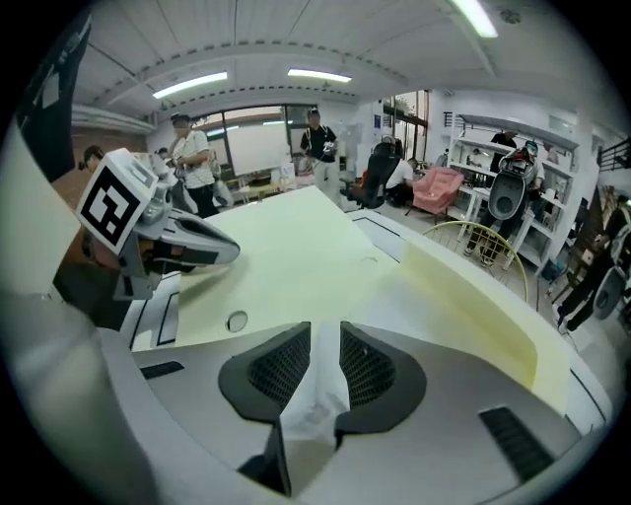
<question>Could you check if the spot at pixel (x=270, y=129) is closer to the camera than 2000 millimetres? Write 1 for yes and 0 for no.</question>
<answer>0</answer>
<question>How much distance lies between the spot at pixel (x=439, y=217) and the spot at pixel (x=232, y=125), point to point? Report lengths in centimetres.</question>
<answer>507.6 centimetres</answer>
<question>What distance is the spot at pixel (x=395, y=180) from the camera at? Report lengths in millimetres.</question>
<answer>2446 millimetres</answer>
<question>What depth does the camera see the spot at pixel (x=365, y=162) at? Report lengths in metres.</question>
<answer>4.117 metres</answer>
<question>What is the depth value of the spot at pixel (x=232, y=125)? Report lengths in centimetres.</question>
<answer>272.9 centimetres</answer>
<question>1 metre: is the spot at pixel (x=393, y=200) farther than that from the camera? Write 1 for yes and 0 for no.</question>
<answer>1</answer>
